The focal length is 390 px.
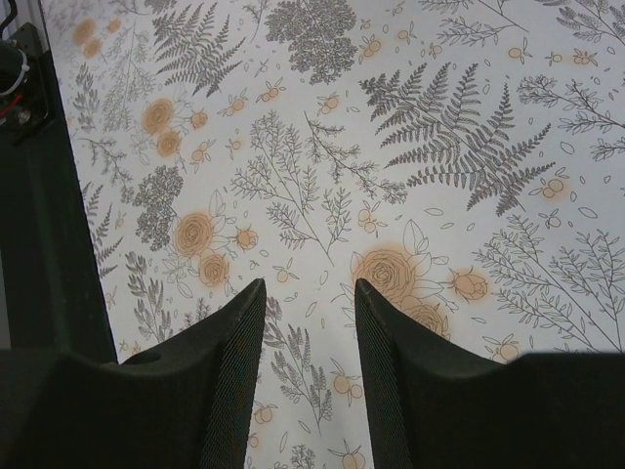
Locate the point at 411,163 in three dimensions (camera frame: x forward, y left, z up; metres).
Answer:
(0.281, -0.072, 0.055)

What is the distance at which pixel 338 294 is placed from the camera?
0.901ft

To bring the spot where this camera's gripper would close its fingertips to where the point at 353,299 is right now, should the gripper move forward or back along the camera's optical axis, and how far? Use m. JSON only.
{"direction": "forward", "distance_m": 0.121}

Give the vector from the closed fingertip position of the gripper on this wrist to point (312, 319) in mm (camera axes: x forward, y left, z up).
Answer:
(128, -1, -39)

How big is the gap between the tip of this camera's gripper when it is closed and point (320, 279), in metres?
0.134

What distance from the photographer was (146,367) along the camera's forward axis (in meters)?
0.066

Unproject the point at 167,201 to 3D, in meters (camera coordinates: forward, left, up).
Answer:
(0.358, 0.136, 0.035)

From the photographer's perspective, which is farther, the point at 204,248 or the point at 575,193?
the point at 204,248

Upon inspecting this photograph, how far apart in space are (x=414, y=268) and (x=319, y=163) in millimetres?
113

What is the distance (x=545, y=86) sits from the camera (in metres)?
0.261

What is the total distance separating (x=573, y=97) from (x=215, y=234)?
28.3cm

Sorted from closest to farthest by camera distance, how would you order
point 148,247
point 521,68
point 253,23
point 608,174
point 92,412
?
point 92,412, point 608,174, point 521,68, point 148,247, point 253,23

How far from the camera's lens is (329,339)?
268 mm

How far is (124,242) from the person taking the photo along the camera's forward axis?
1.192ft

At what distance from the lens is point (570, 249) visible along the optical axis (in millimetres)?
230

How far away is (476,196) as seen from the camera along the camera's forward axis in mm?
258

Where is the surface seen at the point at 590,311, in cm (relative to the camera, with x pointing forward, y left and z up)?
(21.8, -16.0, -4.2)

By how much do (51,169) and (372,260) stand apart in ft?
1.285

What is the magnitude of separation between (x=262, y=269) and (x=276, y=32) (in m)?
0.230

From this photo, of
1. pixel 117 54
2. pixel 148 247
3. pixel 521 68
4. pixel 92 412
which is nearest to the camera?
pixel 92 412

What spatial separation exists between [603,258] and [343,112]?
20.7 centimetres

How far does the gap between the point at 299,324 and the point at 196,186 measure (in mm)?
162

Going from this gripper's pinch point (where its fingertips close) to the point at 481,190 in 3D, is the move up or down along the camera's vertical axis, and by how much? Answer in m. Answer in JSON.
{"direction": "up", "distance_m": 0.052}

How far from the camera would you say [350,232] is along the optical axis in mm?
284

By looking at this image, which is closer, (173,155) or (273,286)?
(273,286)

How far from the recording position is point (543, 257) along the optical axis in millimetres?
234

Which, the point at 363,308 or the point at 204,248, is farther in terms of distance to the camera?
the point at 204,248
